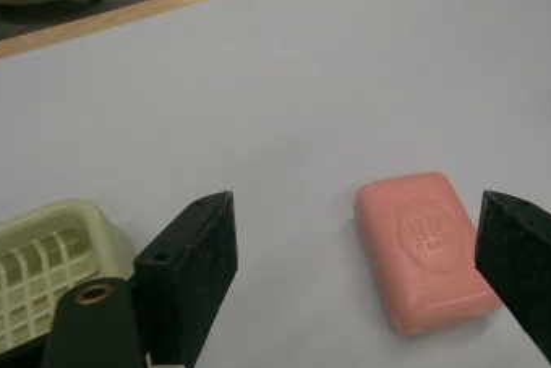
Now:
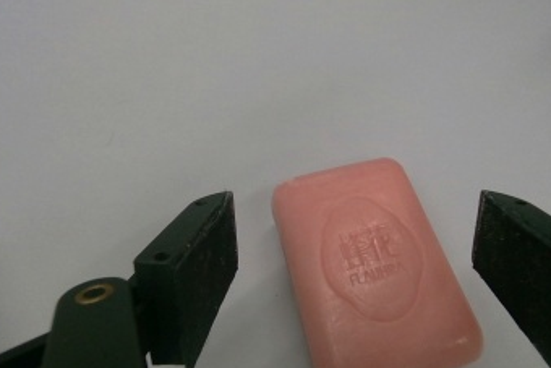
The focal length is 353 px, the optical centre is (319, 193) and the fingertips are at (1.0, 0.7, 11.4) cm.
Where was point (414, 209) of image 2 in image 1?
[457, 206]
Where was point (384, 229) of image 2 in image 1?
[438, 217]
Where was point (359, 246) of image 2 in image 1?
[421, 227]
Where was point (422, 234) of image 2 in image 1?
[463, 222]
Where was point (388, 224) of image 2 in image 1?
[440, 214]
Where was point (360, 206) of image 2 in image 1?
[421, 202]
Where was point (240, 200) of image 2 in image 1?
[324, 199]
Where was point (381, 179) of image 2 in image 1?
[434, 185]
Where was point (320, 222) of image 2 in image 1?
[394, 211]
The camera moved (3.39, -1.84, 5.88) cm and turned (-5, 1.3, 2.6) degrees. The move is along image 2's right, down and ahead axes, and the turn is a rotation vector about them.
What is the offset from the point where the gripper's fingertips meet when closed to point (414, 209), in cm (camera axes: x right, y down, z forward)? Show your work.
Same point in image 1: (457, 206)
Lens distortion: small
Without the rotation = (457, 206) rotated by (5, -1.3, -2.6) degrees = (448, 169)
Parallax in y = 169 − 209 = -40 px
Pixels from centre = 169 − 193 = -24 px
Depth = (focal length × move down − pixels from centre × move ahead) / parallax = (353 × (-1.84) − (-24) × 5.88) / (-40) = (-649.52 − (-141.12)) / (-40) = -508.4 / (-40) = 12.7 cm
Right of the camera = (x − centre x) × depth / focal length = (414 − 319) × 12.7 / 353 = 3.4 cm
Down from the camera = (y − centre y) × depth / focal length = (209 − 193) × 12.7 / 353 = 0.6 cm
Offset = (right, down, depth) − fingertips = (3.4, 0.6, 12.7) − (1.0, 0.7, 11.4) = (2.4, -0.1, 1.3) cm
Between the fingers? maybe
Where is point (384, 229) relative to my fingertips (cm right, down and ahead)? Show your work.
Same point in image 1: (438, 217)
Lens distortion: small
Without the rotation = (438, 217) rotated by (5, -1.3, -2.6) degrees = (429, 181)
Parallax in y = 181 − 229 = -48 px
Pixels from centre = 181 − 193 = -12 px
Depth = (focal length × move down − pixels from centre × move ahead) / parallax = (353 × (-1.84) − (-12) × 5.88) / (-48) = (-649.52 − (-70.56)) / (-48) = -578.96 / (-48) = 12.1 cm
Right of the camera = (x − centre x) × depth / focal length = (384 − 319) × 12.1 / 353 = 2.2 cm
Down from the camera = (y − centre y) × depth / focal length = (229 − 193) × 12.1 / 353 = 1.2 cm
Offset = (right, down, depth) − fingertips = (2.2, 1.2, 12.1) − (1.0, 0.7, 11.4) = (1.2, 0.5, 0.7) cm
Between the fingers? maybe
